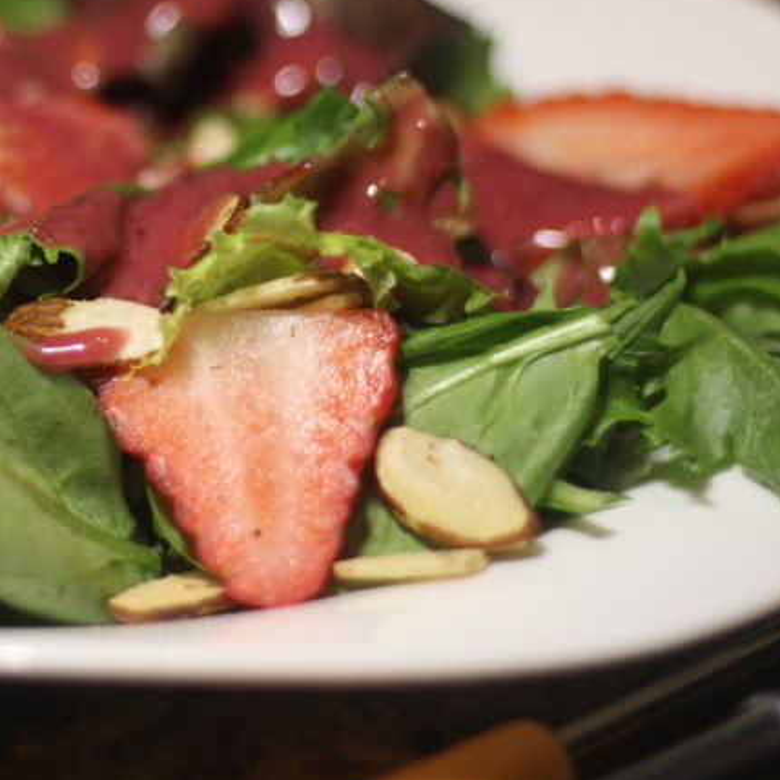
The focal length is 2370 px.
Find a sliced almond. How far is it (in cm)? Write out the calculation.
Location: (297, 294)
Edge pixels: (201, 307), (367, 288)
Apparent span = sqrt((367 - 201)^2 + (307 - 288)^2) = 167 px
Actual span ≈ 2.0 cm
Distance from the camera = focal length * actual span / apparent span = 2370 * 2.0 / 167 = 28.4 cm
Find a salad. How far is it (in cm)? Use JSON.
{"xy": [97, 263], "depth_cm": 29.8}
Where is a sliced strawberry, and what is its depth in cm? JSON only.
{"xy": [662, 144], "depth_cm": 33.3}
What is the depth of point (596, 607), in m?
0.26
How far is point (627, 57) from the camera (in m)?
0.38
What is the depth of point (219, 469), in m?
0.28
